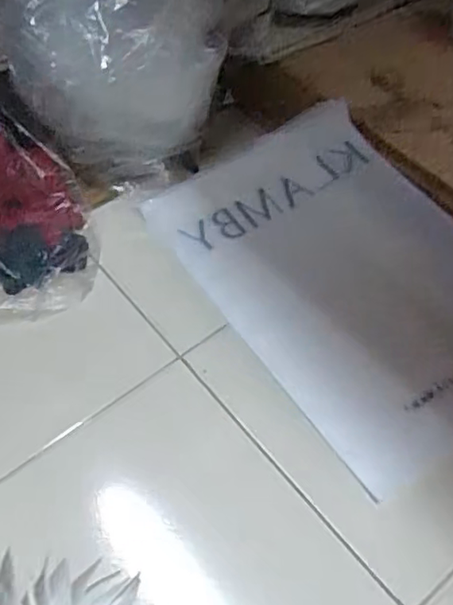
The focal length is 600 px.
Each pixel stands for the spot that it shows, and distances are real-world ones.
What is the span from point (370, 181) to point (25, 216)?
16.66 inches

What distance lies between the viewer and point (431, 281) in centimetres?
72.4

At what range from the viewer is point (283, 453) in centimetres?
64.3

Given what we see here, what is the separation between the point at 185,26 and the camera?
1.980 feet

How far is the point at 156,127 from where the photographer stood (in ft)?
2.207

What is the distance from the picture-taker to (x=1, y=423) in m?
0.614

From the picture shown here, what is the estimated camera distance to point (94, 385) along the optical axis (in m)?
0.629

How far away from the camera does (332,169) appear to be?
78.5 centimetres

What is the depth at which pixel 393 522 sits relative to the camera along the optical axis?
60.0 cm

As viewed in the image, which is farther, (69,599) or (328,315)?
(328,315)

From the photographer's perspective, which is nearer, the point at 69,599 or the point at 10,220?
the point at 69,599

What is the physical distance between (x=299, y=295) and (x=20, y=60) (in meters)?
0.400

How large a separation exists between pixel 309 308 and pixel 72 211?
0.290m

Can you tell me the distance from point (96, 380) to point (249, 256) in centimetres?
23.5

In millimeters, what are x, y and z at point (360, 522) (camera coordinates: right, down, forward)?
(121, 208, 600)

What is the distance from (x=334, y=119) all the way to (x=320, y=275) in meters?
0.221

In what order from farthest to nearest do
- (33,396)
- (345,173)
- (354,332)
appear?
(345,173) → (354,332) → (33,396)

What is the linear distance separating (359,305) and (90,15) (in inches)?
16.36

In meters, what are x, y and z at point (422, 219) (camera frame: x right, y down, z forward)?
(0.219, -0.097, 0.762)

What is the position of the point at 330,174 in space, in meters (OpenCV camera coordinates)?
(0.121, -0.158, 0.784)

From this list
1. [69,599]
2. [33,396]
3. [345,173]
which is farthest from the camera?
[345,173]

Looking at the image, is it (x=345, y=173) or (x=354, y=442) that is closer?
(x=354, y=442)

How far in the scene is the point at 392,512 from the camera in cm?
60.4
